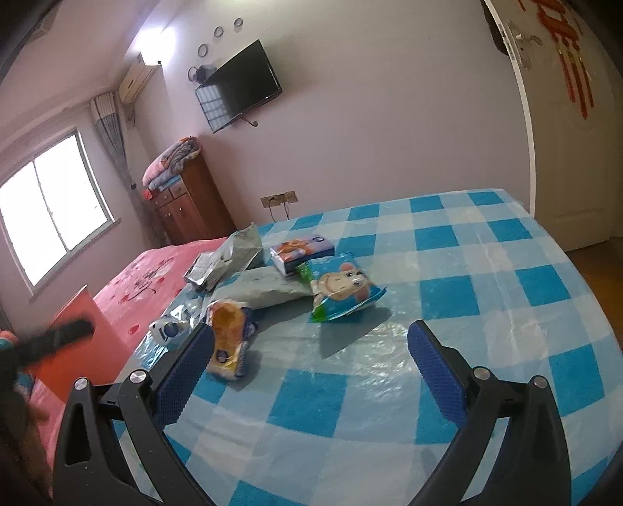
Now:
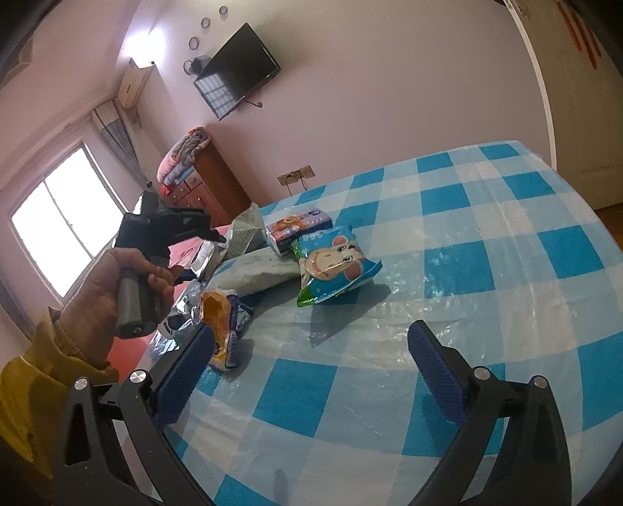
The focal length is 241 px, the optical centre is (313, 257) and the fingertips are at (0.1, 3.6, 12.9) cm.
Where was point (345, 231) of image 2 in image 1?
[350, 258]
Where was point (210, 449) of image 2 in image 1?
[218, 456]
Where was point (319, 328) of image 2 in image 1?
[328, 342]
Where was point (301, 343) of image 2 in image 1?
[311, 355]
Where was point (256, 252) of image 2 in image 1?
[258, 269]
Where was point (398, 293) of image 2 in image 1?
[398, 315]
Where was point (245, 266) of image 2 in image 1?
[252, 282]
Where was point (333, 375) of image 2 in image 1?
[345, 383]
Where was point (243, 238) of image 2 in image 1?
[244, 255]
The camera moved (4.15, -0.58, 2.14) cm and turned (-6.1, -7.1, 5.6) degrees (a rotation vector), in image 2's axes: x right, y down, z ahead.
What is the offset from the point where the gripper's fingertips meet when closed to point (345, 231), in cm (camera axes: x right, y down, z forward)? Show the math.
In image 1: (350, 258)
Lens distortion: small
With the camera's turn undone = (350, 258) rotated by (6.1, 7.1, -5.6) degrees = (380, 227)
Shift in x = 380 - 345 = 35 px
Pixels from centre = 380 - 313 = 67 px
Depth = (focal length · move right - pixels from centre · move ahead) / shift = (241 · 4.15 - 67 · 2.14) / 35 = (1000.15 - 143.38) / 35 = 856.77 / 35 = 24.5 cm
Right of the camera ≈ 3.3 cm
Down from the camera ≈ -2.8 cm
Offset = (right, down, depth) - fingertips = (3.3, -2.8, 24.5) - (0.1, 3.6, 12.9) = (3.2, -6.4, 11.6) cm
Is that point where the fingertips would close? no
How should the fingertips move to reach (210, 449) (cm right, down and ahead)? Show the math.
In image 1: (218, 456)
Lens distortion: too large to triangulate
Estimated depth ≈ 13.6 cm
Right of the camera ≈ -8.5 cm
Down from the camera ≈ 15.8 cm
Offset = (right, down, depth) - fingertips = (-8.5, 15.8, 13.6) - (0.1, 3.6, 12.9) = (-8.6, 12.2, 0.7) cm
Is that point where the fingertips would close? no
